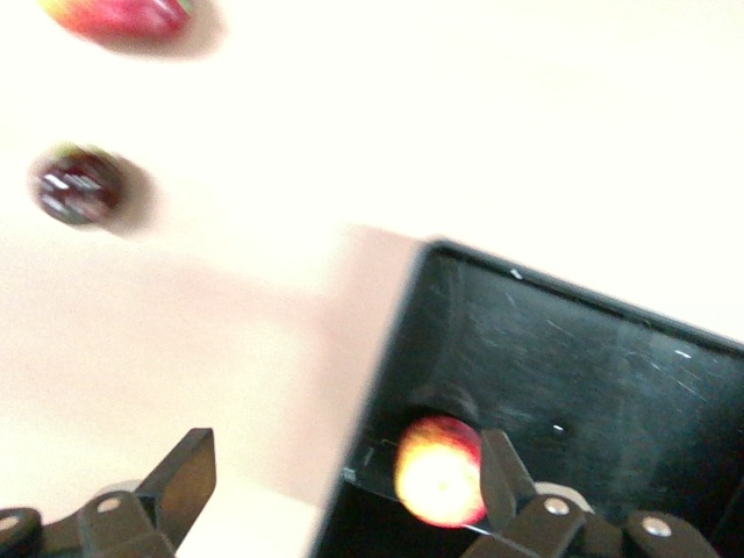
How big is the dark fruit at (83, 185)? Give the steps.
True span ≈ 5.8 cm
Edges: (53, 216), (108, 160)
Apparent span = √((108 − 53)² + (216 − 160)²) = 78 px
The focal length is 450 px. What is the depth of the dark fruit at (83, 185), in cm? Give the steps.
Depth = focal length × true span / apparent span = 450 × 5.8 / 78 = 33.5 cm
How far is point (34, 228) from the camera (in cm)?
39.0
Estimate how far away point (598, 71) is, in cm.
32.5
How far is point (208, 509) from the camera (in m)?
0.413
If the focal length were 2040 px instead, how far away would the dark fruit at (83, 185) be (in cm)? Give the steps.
Depth = focal length × true span / apparent span = 2040 × 5.8 / 78 = 151.7 cm
